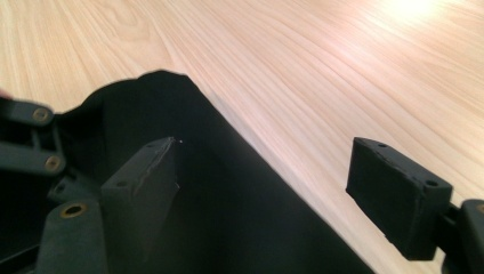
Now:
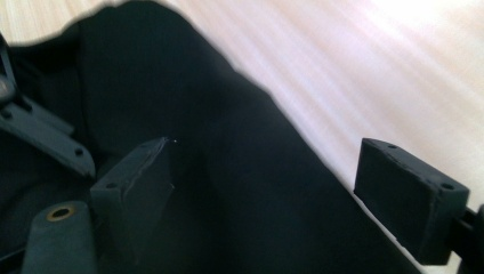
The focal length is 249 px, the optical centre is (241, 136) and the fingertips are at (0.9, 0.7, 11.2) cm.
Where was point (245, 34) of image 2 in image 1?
[244, 90]
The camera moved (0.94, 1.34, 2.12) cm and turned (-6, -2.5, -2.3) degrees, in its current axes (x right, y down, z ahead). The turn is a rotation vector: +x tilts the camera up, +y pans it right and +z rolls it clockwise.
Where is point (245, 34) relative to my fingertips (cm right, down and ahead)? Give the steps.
In image 1: (244, 90)
Lens distortion: small
With the camera's turn undone = (244, 90) rotated by (6, 2.5, 2.3) degrees = (258, 63)
Shift in y = 63 - 34 = 29 px
Pixels from centre = 63 - 136 = -73 px
Depth = (focal length * move down - pixels from centre * move ahead) / shift = (249 * 1.34 - (-73) * 2.12) / 29 = (333.66 - (-154.76)) / 29 = 488.42 / 29 = 16.8 cm
Right of the camera = (x - centre x) * depth / focal length = (245 - 241) * 16.8 / 249 = 0.3 cm
Down from the camera = (y - centre y) * depth / focal length = (34 - 136) * 16.8 / 249 = -6.9 cm
Offset = (right, down, depth) - fingertips = (0.3, -6.9, 16.8) - (0.9, 0.7, 11.2) = (-0.6, -7.6, 5.6) cm
Between the fingers? no
